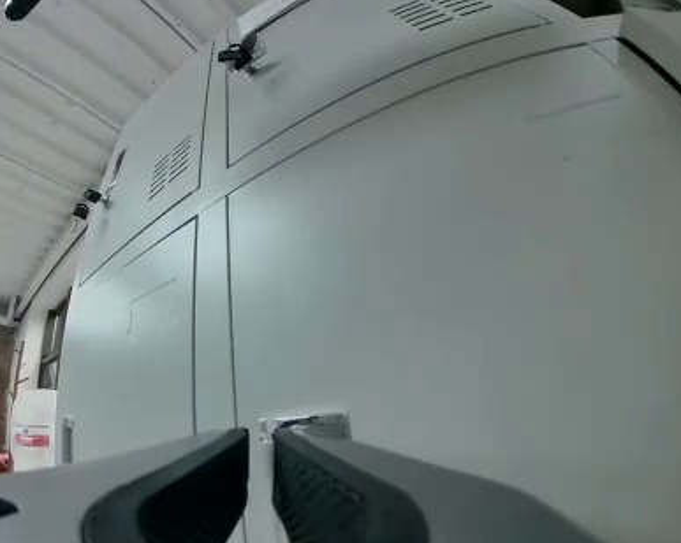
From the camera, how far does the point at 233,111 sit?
0.23 meters

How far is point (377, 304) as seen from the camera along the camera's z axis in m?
0.11

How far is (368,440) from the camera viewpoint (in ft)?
0.30

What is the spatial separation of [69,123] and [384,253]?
7.139ft

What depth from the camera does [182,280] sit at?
164 mm

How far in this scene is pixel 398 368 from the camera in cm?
10.0

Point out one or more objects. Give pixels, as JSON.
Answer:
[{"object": "locker door", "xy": [535, 352]}]

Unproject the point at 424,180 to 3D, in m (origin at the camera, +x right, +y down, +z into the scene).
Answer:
(0.040, -0.043, 0.127)

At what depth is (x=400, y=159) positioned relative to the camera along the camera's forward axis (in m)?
0.14

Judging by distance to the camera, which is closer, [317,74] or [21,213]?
[317,74]

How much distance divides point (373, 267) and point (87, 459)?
0.970 feet

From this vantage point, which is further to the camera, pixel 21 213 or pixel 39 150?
pixel 21 213

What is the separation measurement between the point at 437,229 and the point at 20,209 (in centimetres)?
304.2

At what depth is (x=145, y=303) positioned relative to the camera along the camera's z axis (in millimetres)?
173

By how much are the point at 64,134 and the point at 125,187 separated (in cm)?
187.6

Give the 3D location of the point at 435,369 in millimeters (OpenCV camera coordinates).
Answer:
(36, 35, 96)

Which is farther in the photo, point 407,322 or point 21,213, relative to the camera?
point 21,213

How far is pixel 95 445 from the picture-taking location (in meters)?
0.14
